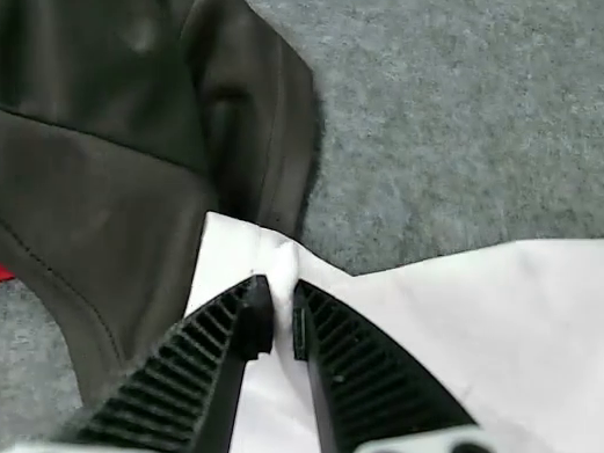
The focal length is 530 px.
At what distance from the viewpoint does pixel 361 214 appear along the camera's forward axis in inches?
8.66

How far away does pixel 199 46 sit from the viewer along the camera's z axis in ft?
0.70

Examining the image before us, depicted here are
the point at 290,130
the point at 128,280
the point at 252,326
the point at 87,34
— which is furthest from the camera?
the point at 290,130

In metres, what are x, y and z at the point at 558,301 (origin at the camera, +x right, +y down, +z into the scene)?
(0.091, 0.027, 0.190)

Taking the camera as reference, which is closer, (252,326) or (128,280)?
(252,326)

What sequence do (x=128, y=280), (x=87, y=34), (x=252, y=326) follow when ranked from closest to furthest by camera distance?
(x=252, y=326) < (x=87, y=34) < (x=128, y=280)

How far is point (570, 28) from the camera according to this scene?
248 millimetres

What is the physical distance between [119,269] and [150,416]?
0.372 ft

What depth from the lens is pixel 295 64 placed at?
23.7 centimetres

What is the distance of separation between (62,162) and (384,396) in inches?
5.09

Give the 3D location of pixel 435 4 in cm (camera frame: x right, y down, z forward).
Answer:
(6.5, -10.9, 25.5)

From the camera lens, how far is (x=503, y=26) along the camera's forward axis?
25.0 cm

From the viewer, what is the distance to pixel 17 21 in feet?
0.49

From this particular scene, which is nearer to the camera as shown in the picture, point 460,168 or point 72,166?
point 72,166

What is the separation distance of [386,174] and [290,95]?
56 millimetres

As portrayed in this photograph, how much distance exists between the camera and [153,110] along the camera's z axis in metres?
0.18

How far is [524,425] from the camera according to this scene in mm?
181

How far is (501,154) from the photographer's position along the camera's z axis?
228 millimetres

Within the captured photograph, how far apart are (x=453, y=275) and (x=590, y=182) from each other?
0.08 m

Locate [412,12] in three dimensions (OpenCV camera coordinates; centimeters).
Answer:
(5.4, -10.5, 25.4)

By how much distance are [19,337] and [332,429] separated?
16.8 centimetres

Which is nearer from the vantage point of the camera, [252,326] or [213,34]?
[252,326]

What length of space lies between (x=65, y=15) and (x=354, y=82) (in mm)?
128
